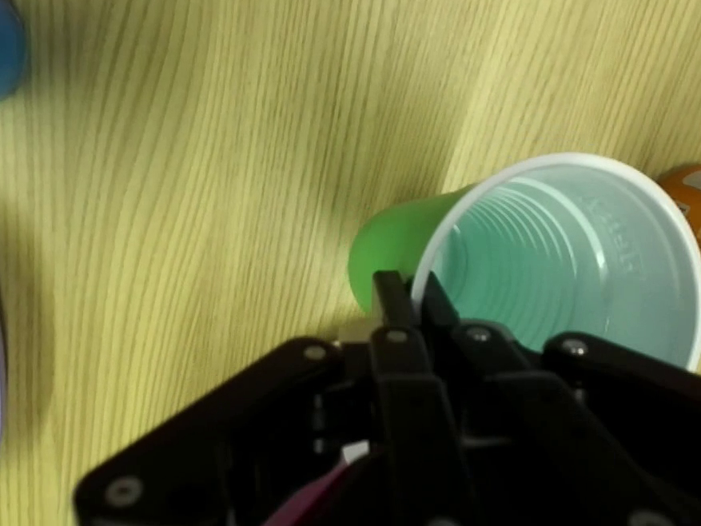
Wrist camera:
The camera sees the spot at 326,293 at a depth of 319 mm.
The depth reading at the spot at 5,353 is 312 mm.
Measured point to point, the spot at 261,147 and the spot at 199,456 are 213 mm apart.
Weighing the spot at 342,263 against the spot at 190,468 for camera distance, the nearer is the spot at 190,468.
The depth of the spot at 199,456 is 91 mm.
